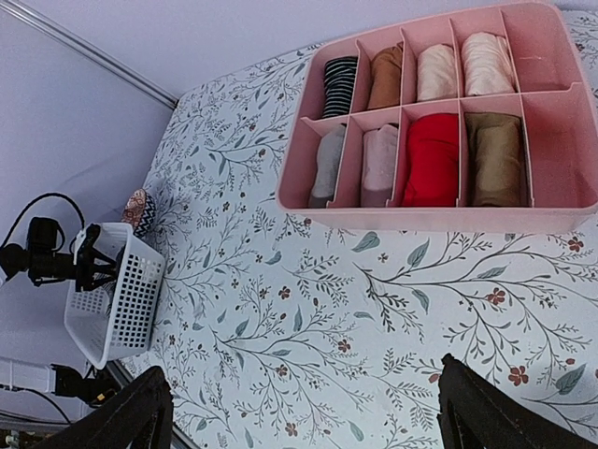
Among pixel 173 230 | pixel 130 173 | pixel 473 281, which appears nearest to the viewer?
pixel 473 281

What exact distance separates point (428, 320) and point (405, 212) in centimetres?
11.5

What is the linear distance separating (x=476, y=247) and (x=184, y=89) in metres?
0.82

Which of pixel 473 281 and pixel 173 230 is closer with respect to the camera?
pixel 473 281

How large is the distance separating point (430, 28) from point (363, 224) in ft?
0.78

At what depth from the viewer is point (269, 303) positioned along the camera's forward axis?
1.300 ft

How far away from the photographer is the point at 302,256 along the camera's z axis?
0.39 m

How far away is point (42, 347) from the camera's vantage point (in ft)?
2.00

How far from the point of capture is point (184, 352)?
46.6 cm

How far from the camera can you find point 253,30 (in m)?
0.52

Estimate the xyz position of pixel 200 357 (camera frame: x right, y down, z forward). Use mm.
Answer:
(-153, 206, 441)

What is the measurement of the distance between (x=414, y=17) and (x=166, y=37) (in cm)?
51.5

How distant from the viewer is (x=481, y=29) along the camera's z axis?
0.27m

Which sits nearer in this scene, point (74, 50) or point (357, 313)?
point (357, 313)

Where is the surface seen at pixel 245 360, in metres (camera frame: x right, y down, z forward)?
(-0.073, 0.182, 0.390)

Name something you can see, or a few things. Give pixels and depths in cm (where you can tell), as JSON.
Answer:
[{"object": "small patterned cloth", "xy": [138, 210]}, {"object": "basket", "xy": [132, 299], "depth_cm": 48.5}]

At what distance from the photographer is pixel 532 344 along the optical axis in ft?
0.69

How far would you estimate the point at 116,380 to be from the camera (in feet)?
1.91
